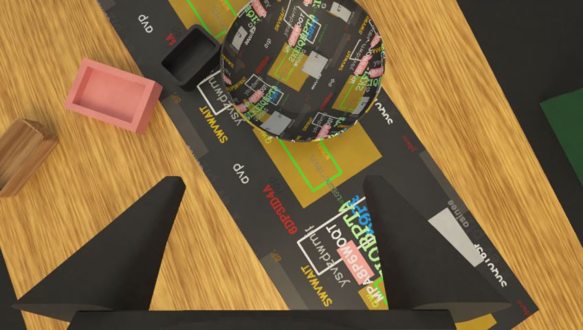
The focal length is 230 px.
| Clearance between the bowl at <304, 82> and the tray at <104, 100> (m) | 0.093 m |
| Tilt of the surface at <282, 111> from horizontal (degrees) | 31° |
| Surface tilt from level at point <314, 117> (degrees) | 34° |
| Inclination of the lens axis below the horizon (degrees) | 86° |
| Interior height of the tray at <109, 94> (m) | 0.008 m |
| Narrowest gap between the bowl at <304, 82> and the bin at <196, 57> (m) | 0.026 m |
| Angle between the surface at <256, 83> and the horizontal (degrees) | 35° |
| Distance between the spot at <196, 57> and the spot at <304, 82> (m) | 0.138 m |
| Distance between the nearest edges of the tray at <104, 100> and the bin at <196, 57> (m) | 0.015 m |
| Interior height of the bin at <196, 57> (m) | 0.015 m |
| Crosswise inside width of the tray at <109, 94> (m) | 0.048 m |
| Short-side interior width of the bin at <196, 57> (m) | 0.035 m |
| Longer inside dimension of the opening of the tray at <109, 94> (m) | 0.076 m |
